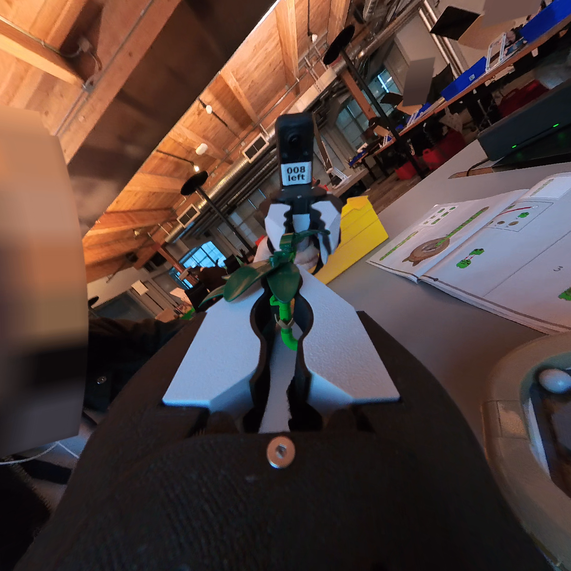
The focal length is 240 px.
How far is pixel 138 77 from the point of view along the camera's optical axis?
2.546 m

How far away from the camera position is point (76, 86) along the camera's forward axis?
8.279 ft

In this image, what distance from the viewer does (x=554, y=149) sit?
0.344 metres

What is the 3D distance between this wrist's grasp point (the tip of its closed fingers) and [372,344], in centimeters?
8.6

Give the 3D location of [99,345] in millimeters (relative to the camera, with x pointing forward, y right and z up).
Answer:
(403, -313, -100)

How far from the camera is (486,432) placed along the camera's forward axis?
104 mm

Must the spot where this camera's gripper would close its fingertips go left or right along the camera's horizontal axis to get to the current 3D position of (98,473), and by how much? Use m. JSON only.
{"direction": "left", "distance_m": 0.038}

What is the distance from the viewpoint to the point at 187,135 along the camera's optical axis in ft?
13.986

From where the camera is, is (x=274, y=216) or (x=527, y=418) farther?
(x=274, y=216)

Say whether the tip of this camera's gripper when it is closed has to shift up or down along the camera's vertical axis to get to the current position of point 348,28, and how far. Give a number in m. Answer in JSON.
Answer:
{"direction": "up", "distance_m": 2.612}

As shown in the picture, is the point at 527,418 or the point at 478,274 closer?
the point at 527,418

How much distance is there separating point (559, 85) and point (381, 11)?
7.036m

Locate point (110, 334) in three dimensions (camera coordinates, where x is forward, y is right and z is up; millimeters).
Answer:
(424, -310, -87)

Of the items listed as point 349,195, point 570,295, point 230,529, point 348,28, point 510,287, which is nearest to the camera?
point 230,529

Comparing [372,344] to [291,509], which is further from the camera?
[372,344]

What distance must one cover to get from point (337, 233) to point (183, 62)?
364.4 centimetres

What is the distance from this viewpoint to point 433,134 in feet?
10.333

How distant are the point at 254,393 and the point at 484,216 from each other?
0.390m

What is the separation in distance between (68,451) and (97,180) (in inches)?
156.99

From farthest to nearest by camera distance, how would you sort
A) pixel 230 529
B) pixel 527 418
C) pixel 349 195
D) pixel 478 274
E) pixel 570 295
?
pixel 349 195
pixel 478 274
pixel 570 295
pixel 527 418
pixel 230 529

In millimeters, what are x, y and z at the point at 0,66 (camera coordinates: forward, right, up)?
(2117, -2519, 1935)

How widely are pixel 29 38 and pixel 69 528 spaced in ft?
11.927

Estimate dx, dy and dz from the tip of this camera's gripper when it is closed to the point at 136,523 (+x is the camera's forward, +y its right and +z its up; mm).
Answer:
(-112, -24, -54)

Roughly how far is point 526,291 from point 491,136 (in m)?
0.395

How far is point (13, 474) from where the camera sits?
0.259 meters

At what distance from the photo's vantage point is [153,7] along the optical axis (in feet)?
7.369

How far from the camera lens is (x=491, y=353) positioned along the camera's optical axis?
0.181 meters
